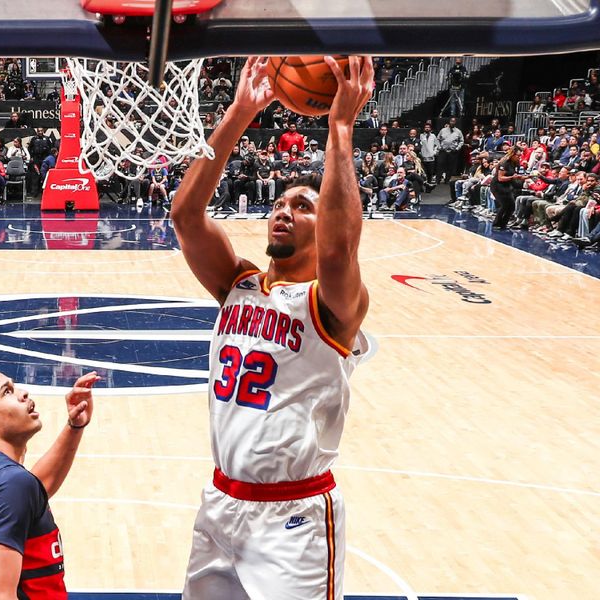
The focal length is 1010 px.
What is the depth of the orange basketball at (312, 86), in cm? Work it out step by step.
Endpoints: (266, 71), (348, 71)
Actual size ≈ 26.2 cm
Size in the image = 348 - 266 = 82 px
Depth = focal length · actual size / size in the image = 1010 · 26.2 / 82 = 322.7 cm
